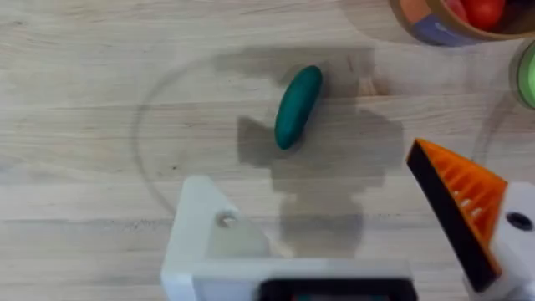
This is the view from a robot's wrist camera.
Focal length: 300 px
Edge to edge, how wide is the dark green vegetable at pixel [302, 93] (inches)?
Around 1.2 inches, I'd say.
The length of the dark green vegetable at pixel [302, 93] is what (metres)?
Approximately 0.087 metres.
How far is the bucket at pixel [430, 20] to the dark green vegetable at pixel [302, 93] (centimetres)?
I'd say 12.6 centimetres.
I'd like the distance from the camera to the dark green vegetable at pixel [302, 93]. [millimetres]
Roughly 296 millimetres.
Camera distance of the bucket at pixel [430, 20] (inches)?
Somewhere near 10.4 inches.
